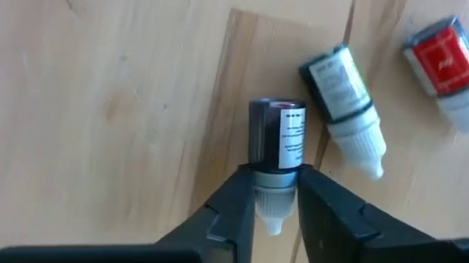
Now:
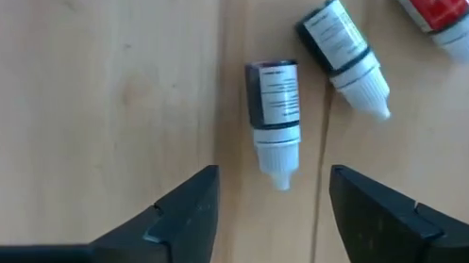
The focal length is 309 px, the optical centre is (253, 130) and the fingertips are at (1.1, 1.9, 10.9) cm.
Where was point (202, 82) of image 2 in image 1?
[194, 109]
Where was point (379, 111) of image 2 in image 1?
[373, 169]
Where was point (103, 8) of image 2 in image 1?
[105, 13]
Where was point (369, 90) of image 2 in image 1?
[365, 146]
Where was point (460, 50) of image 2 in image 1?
[463, 119]
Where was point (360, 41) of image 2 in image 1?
[363, 94]
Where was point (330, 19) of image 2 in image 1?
[337, 67]
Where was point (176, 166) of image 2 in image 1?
[152, 197]
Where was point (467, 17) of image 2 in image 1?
out of view
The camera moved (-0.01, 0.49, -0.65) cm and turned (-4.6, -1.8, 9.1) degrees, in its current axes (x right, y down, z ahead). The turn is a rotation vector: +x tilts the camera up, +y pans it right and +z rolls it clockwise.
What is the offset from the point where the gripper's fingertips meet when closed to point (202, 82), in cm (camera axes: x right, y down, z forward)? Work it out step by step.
Match in image 1: (194, 109)
Lens distortion: small
Without the rotation = (194, 109) rotated by (4.6, 1.8, -9.1) degrees = (199, 93)
Disparity in y = 93 - 82 = 11 px
Pixels from centre = 93 - 130 = -37 px
Depth = (focal length * move down - pixels from centre * move ahead) / disparity = (309 * 0.49 - (-37) * (-0.65)) / 11 = (151.41 - 24.05) / 11 = 127.36 / 11 = 11.6 cm
Right of the camera = (x - centre x) * depth / focal length = (202 - 253) * 11.6 / 309 = -1.9 cm
Down from the camera = (y - centre y) * depth / focal length = (82 - 130) * 11.6 / 309 = -1.8 cm
From the fingertips = (right, down, depth) - fingertips = (-1.9, -1.8, 11.6) - (1.1, 1.9, 10.9) = (-3.0, -3.7, 0.7) cm
Between the fingers? no
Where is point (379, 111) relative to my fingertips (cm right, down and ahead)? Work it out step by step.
Match in image 1: (373, 169)
Lens distortion: small
Without the rotation = (373, 169) rotated by (4.6, 1.8, -9.1) degrees = (386, 124)
Disparity in y = 124 - 111 = 13 px
Pixels from centre = 124 - 130 = -6 px
Depth = (focal length * move down - pixels from centre * move ahead) / disparity = (309 * 0.49 - (-6) * (-0.65)) / 13 = (151.41 - 3.9) / 13 = 147.51 / 13 = 11.3 cm
Right of the camera = (x - centre x) * depth / focal length = (379 - 253) * 11.3 / 309 = 4.6 cm
Down from the camera = (y - centre y) * depth / focal length = (111 - 130) * 11.3 / 309 = -0.7 cm
From the fingertips = (right, down, depth) - fingertips = (4.6, -0.7, 11.3) - (1.1, 1.9, 10.9) = (3.5, -2.6, 0.4) cm
Between the fingers? no
